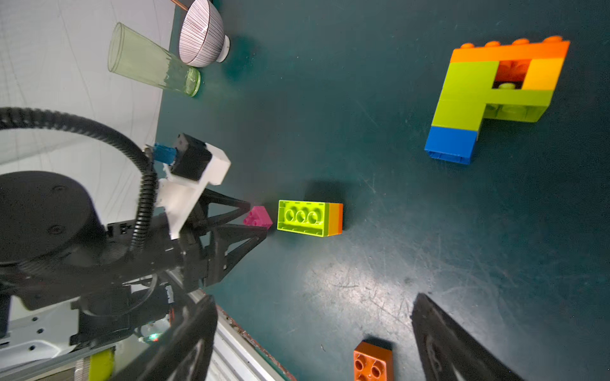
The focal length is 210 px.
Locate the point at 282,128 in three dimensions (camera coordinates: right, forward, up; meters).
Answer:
(-0.043, 0.321, 0.081)

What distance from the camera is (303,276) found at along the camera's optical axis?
0.27 meters

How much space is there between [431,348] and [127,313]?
0.49 metres

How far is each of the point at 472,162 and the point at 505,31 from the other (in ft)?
0.34

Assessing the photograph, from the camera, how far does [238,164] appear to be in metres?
0.38

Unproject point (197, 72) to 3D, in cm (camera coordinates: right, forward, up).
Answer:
(-25.9, 48.5, 24.0)

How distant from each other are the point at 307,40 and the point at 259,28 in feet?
0.42

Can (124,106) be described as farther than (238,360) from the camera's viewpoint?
Yes

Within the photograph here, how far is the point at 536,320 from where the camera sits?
0.15 metres

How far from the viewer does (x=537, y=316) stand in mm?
153

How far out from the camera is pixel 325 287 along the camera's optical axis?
254 mm

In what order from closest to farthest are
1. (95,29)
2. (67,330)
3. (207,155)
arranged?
(207,155) → (67,330) → (95,29)

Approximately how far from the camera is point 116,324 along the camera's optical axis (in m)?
0.36

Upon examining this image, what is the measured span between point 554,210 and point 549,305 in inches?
2.46

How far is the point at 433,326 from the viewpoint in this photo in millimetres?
81

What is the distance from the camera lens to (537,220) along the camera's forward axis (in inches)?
6.18

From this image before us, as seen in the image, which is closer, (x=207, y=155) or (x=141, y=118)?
(x=207, y=155)

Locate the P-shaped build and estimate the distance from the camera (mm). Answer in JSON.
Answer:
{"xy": [478, 95], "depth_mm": 160}
